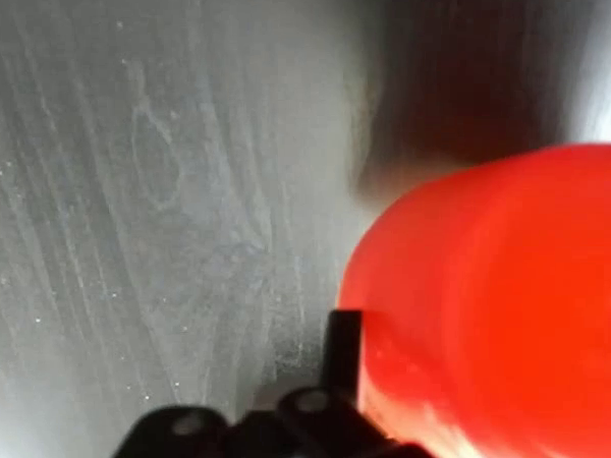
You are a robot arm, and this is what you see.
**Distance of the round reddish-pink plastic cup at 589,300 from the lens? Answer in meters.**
about 0.12 m

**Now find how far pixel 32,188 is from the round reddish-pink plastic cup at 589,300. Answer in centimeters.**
about 18 cm

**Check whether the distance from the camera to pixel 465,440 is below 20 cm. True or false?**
true

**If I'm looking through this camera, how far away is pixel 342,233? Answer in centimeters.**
about 23 cm

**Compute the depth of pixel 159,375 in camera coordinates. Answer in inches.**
about 11 in

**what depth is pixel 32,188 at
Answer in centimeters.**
about 24 cm

